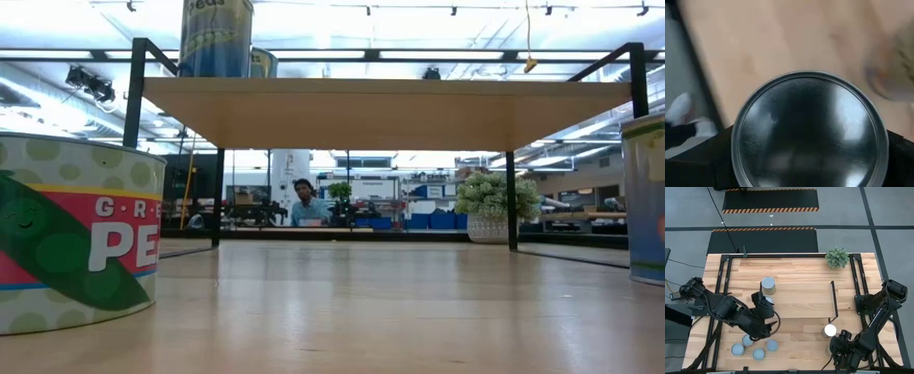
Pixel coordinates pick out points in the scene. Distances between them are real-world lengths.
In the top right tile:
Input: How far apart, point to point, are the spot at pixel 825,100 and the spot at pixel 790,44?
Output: roughly 12.4 cm
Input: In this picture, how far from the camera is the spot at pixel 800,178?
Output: roughly 7.3 cm
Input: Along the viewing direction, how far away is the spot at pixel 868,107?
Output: roughly 7.5 cm
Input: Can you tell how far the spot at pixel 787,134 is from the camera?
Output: roughly 7.5 cm
